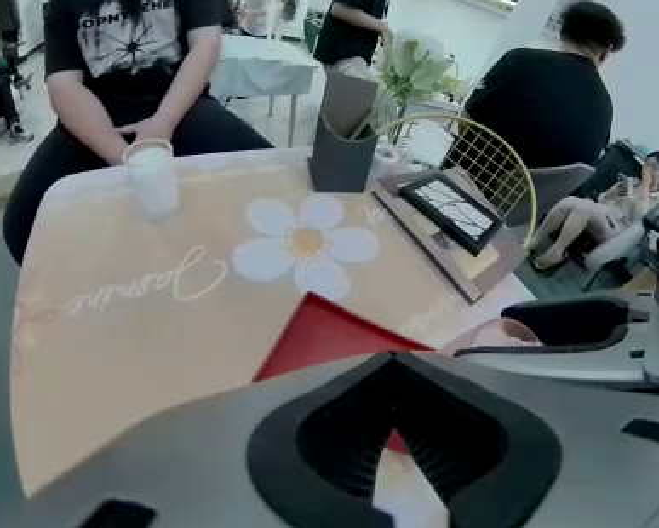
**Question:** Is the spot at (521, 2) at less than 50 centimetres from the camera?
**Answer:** Nope

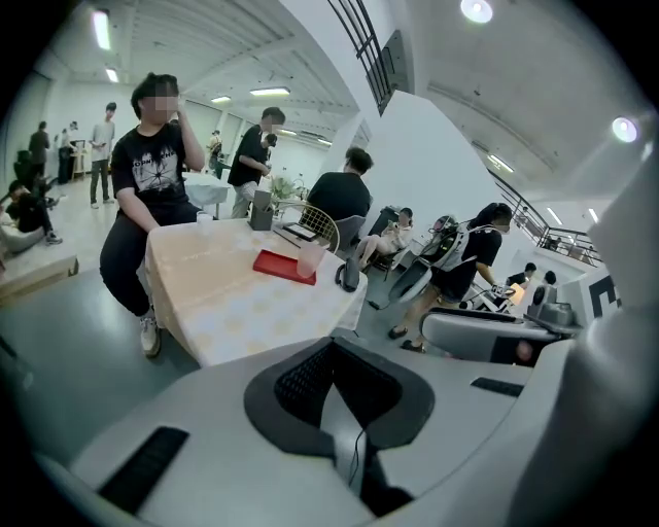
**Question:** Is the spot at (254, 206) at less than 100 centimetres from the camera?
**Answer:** Yep

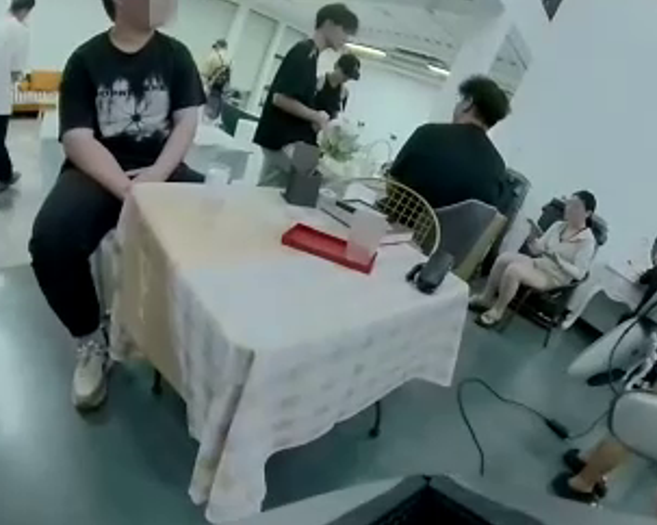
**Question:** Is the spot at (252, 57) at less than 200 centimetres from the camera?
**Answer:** Nope

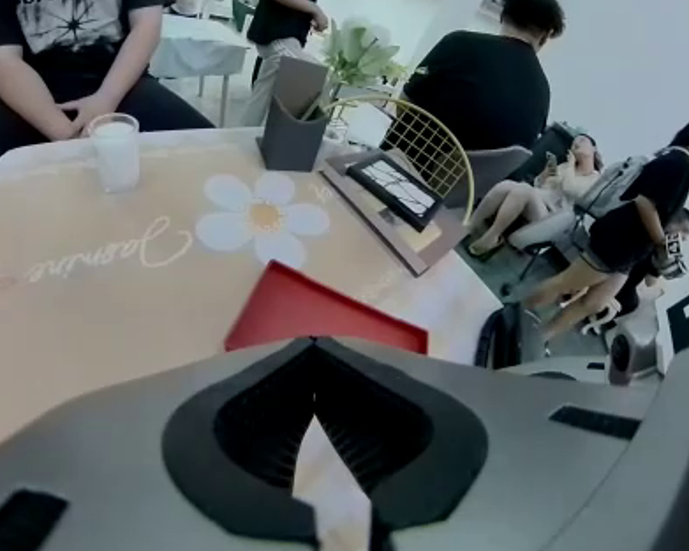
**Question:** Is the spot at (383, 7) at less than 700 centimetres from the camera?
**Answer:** Yep

